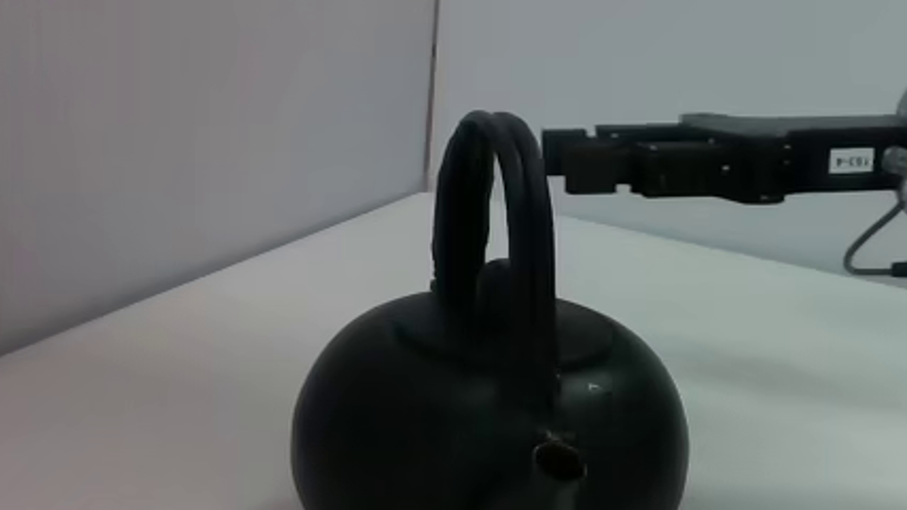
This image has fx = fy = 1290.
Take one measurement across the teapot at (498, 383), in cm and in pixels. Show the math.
Physical size ≈ 11.9 cm
Endpoints: (373, 308), (682, 494)
Apparent size = √((682 - 373)² + (494 - 308)²) = 361 px
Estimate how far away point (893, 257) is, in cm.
84.2
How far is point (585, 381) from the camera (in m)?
0.396
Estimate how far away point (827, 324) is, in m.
0.746
